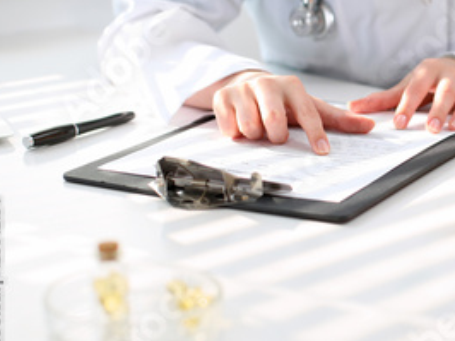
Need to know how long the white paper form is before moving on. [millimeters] 284
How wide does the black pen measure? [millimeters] 10
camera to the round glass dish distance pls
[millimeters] 953
